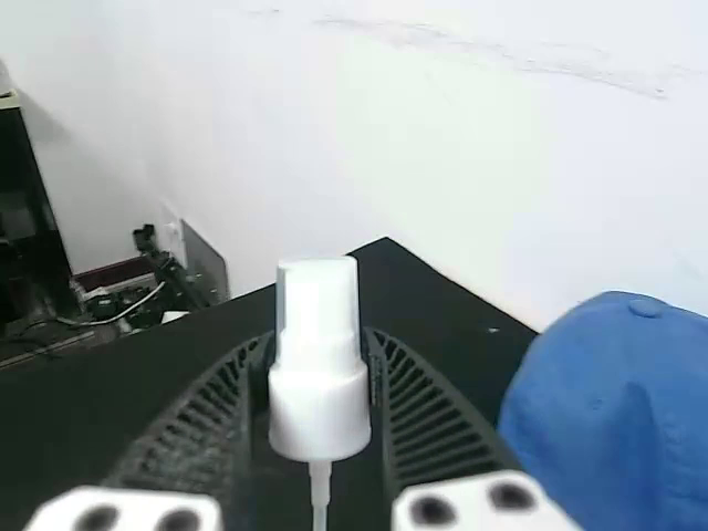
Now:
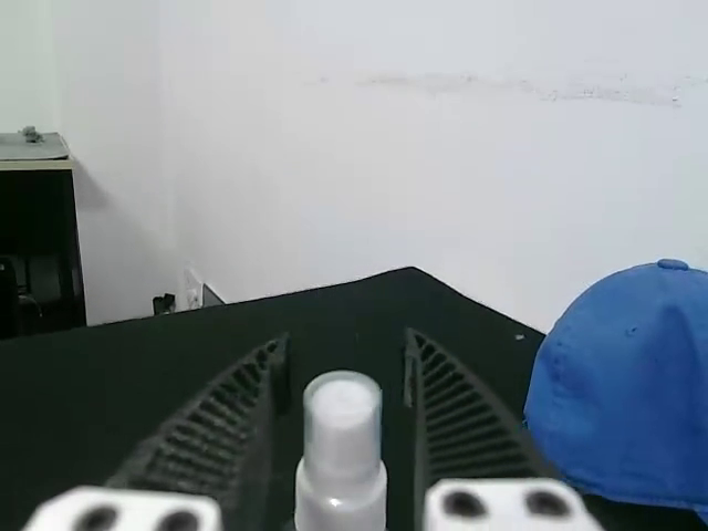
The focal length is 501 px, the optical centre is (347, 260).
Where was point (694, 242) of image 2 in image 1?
[670, 248]
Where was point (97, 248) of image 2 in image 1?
[65, 184]
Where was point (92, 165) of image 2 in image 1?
[41, 96]
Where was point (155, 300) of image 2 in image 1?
[135, 233]
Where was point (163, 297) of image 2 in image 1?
[142, 228]
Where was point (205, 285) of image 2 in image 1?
[183, 221]
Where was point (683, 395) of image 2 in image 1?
[640, 474]
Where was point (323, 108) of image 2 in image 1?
[281, 50]
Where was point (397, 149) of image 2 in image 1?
[364, 108]
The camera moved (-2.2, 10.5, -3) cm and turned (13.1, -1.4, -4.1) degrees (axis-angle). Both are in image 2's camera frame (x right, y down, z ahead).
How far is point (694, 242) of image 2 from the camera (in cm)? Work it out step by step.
Same point in image 1: (670, 248)
Lens distortion: small
Without the rotation = (670, 248) rotated by (-13.1, 1.4, 4.1) degrees = (692, 390)
Disparity in y = 390 - 242 = 148 px
Pixels from centre = 390 - 260 = 130 px
Depth = (focal length × move down - pixels from centre × move ahead) / disparity = (501 × 10.5 - 130 × (-3)) / 148 = (5260.5 - (-390)) / 148 = 5650.5 / 148 = 38.2 cm
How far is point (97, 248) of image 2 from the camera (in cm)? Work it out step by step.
Same point in image 1: (65, 184)
Lens distortion: small
Without the rotation = (65, 184) rotated by (-13.1, 1.4, 4.1) degrees = (86, 280)
Disparity in y = 280 - 248 = 32 px
Pixels from centre = 280 - 260 = 20 px
Depth = (focal length × move down - pixels from centre × move ahead) / disparity = (501 × 10.5 - 20 × (-3)) / 32 = (5260.5 - (-60)) / 32 = 5320.5 / 32 = 166.3 cm
